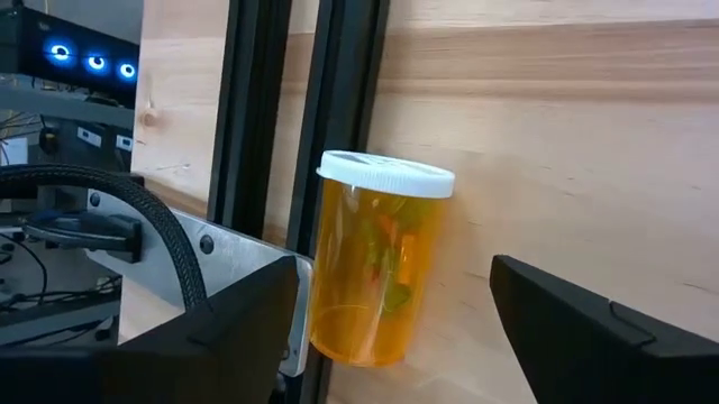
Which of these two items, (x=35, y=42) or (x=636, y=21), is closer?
(x=636, y=21)

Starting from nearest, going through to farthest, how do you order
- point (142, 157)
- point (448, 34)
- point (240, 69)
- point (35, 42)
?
point (448, 34)
point (240, 69)
point (142, 157)
point (35, 42)

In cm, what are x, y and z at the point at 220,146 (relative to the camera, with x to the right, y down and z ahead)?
(-6.9, -2.9, 17.5)

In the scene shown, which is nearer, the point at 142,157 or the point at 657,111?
the point at 657,111

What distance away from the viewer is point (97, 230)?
0.695 feet

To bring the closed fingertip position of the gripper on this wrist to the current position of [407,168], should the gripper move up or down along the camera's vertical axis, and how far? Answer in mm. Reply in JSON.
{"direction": "up", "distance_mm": 31}

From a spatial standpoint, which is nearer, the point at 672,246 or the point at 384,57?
the point at 672,246

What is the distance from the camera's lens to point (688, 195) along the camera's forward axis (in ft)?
0.338

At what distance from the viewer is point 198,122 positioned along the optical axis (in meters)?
0.217

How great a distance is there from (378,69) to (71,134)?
2.202 metres

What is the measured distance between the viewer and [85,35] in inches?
63.37

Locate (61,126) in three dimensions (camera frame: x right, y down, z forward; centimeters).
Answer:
(-154.4, -40.8, 184.2)

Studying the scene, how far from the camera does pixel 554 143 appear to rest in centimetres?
12.0

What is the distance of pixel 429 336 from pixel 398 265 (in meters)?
0.042

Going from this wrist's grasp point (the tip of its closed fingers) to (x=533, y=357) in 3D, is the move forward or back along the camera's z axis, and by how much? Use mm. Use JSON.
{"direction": "back", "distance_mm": 25}

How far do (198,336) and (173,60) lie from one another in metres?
0.223

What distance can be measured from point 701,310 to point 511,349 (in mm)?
55

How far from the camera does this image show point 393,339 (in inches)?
5.03

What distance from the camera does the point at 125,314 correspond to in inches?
10.52

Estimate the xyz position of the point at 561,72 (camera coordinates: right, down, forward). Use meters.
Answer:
(0.065, -0.044, 0.119)

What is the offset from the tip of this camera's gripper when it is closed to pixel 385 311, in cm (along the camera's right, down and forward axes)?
(-0.2, 1.7, 1.4)

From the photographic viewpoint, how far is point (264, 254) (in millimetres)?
156

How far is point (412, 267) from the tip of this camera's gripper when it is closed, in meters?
0.017

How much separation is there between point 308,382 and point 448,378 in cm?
6.3

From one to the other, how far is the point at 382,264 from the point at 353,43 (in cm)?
8.4

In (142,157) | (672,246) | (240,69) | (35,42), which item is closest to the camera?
(672,246)

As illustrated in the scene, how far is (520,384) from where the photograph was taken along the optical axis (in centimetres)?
12.7
